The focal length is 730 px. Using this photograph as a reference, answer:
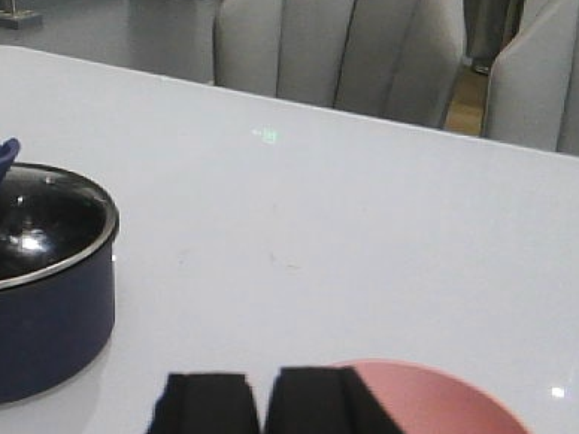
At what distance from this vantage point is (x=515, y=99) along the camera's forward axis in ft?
3.976

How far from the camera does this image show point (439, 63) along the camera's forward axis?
126.3cm

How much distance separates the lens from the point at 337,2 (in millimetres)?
1412

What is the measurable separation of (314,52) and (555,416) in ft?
3.507

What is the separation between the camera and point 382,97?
1.383 m

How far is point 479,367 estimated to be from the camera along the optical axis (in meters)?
0.507

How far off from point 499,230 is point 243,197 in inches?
9.44

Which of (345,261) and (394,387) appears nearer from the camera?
(394,387)

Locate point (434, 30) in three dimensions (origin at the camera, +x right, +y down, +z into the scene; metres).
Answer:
(0.246, -0.317, 1.277)

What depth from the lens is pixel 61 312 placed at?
42.4cm

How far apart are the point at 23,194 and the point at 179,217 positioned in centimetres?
20.1

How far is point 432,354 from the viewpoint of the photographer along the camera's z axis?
0.515 meters

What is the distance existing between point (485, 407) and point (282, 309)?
194 mm

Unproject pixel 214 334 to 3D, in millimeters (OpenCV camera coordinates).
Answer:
(-53, 83, 513)

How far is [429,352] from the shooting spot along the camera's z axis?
51.6cm

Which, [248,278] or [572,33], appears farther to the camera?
[572,33]

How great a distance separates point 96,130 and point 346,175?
11.85 inches

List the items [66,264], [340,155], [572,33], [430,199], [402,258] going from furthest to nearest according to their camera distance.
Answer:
[572,33] > [340,155] > [430,199] > [402,258] > [66,264]

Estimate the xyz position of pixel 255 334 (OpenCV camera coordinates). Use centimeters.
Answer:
(-2.4, 8.3, 51.8)

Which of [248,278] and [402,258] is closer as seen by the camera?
[248,278]

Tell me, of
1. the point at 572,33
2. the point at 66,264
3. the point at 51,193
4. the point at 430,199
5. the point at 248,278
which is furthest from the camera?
the point at 572,33

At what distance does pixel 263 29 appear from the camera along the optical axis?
1409mm

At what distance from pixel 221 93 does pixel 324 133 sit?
19.0 cm
